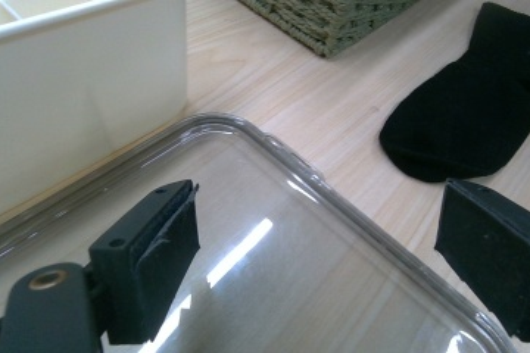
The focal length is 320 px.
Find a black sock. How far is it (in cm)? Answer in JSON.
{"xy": [483, 103], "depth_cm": 22.7}
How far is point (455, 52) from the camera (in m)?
0.270
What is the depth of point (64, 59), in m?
0.105
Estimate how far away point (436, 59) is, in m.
0.258
